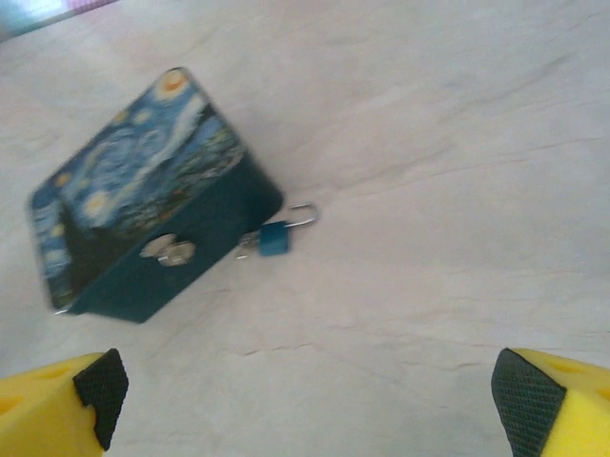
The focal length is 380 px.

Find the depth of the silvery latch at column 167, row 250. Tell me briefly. About 26.1 centimetres.
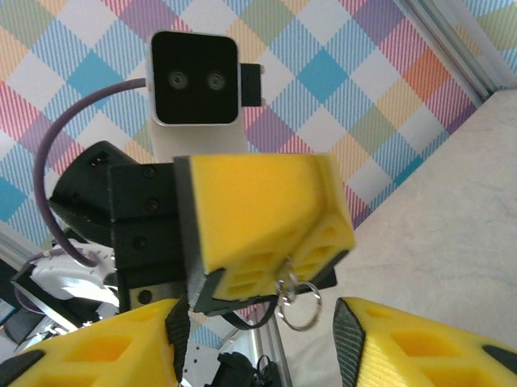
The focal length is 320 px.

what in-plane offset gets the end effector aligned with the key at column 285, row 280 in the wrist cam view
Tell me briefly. 0.8 centimetres right and 0.2 centimetres up, roughly.
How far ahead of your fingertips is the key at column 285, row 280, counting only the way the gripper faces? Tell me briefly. About 1.2 centimetres, forward only.
